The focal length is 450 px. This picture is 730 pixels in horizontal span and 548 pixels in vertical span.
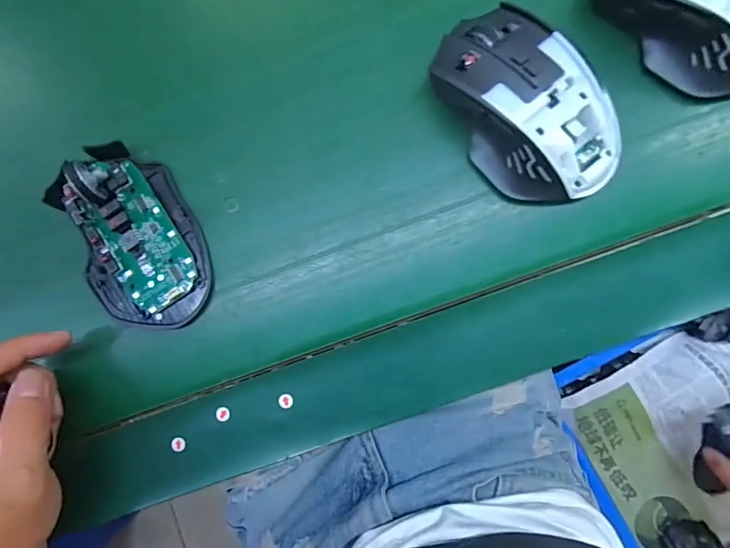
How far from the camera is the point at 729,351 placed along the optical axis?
0.63 m

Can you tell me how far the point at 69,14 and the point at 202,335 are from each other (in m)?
0.40

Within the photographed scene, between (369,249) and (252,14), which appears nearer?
(369,249)

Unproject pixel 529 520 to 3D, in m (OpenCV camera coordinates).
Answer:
(0.129, 0.197, 0.367)

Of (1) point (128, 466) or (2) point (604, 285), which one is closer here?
(1) point (128, 466)

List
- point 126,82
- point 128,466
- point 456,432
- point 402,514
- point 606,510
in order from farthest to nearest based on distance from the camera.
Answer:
point 606,510
point 126,82
point 456,432
point 402,514
point 128,466

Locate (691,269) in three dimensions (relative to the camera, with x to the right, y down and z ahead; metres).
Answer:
(0.182, -0.002, 0.273)

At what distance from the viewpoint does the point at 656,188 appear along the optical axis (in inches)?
11.13

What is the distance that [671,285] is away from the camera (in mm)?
272

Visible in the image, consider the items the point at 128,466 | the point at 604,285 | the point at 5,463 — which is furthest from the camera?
the point at 604,285

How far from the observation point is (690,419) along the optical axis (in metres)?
0.61

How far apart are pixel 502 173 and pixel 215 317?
18.7 centimetres

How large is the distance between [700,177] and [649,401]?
43.8 centimetres

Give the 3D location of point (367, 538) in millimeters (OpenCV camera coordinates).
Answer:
(1, 220, 372)

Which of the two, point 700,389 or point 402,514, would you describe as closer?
point 402,514

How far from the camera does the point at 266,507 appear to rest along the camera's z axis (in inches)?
16.34

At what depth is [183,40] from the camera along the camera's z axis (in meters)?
0.52

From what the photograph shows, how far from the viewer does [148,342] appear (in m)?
0.26

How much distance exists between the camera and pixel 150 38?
0.50 meters

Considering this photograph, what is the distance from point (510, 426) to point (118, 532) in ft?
2.76

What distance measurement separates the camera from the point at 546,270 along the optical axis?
27.7 centimetres

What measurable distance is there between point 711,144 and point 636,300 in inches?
3.87

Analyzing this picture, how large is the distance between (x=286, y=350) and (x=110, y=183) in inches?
5.71
